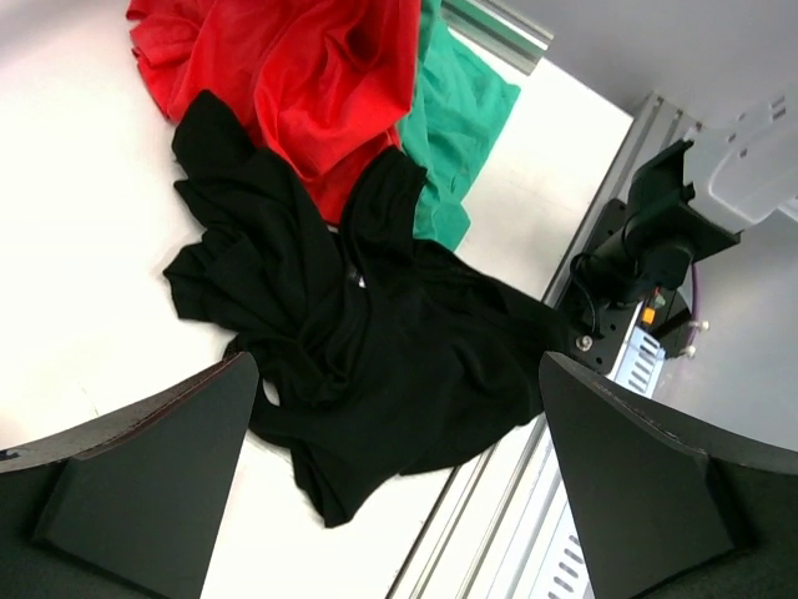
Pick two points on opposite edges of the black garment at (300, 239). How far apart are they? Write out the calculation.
Physical size ≈ 37.1 cm
Endpoints: (193, 103), (472, 457)
Apparent size = √((472 − 193)² + (457 − 103)²) = 451 px
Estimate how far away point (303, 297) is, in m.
0.364
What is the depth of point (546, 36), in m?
0.563
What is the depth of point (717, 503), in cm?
6.6
